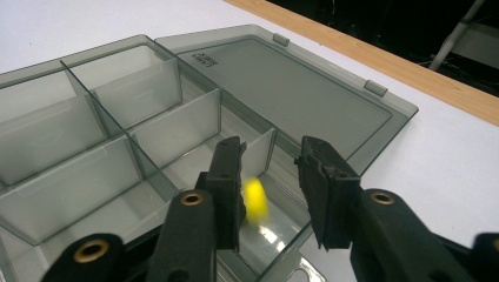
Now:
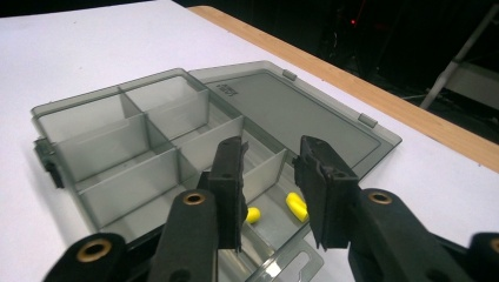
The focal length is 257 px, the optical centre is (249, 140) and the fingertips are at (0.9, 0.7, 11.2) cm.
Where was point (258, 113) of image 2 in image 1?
[242, 86]
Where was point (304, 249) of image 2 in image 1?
[300, 267]
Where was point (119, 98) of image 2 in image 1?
[65, 75]
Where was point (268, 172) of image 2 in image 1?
[255, 158]
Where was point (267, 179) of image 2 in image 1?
[255, 167]
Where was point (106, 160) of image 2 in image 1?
[49, 154]
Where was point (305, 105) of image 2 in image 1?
[300, 73]
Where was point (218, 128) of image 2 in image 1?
[189, 105]
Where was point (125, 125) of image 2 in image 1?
[64, 109]
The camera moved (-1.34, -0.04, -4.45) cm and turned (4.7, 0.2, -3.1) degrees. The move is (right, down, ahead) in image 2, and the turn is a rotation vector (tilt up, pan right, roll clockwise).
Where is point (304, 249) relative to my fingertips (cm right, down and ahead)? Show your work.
Same point in image 1: (300, 267)
Lens distortion: small
Without the rotation = (300, 267) rotated by (-4.7, -0.2, 3.1) degrees = (294, 297)
Disparity in y = 297 - 249 = 48 px
Pixels from centre = 297 - 140 = 157 px
Depth = (focal length * move down - pixels from centre * move ahead) / disparity = (257 * (-0.04) - 157 * (-4.45)) / 48 = (-10.28 - (-698.65)) / 48 = 688.37 / 48 = 14.3 cm
Right of the camera = (x - centre x) * depth / focal length = (304 - 249) * 14.3 / 257 = 3.1 cm
Down from the camera = (y - centre y) * depth / focal length = (249 - 140) * 14.3 / 257 = 6.1 cm
From the fingertips = (right, down, depth) - fingertips = (3.1, 6.1, 14.3) - (0.9, 0.7, 11.2) = (2.2, 5.4, 3.1) cm
Between the fingers? no
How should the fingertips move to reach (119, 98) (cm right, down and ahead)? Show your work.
Same point in image 1: (65, 75)
Lens distortion: small
Without the rotation = (65, 75) rotated by (-4.7, -0.2, 3.1) degrees = (70, 87)
Disparity in x = 70 - 119 = -49 px
Pixels from centre = 70 - 249 = -179 px
Depth = (focal length * move right - pixels from centre * move ahead) / disparity = (257 * (-1.34) - (-179) * (-4.45)) / (-49) = (-344.38 - 796.55) / (-49) = -1140.93 / (-49) = 23.3 cm
Right of the camera = (x - centre x) * depth / focal length = (119 - 249) * 23.3 / 257 = -11.8 cm
Down from the camera = (y - centre y) * depth / focal length = (98 - 140) * 23.3 / 257 = -3.8 cm
From the fingertips = (right, down, depth) - fingertips = (-11.8, -3.8, 23.3) - (0.9, 0.7, 11.2) = (-12.7, -4.5, 12.1) cm
Between the fingers? no
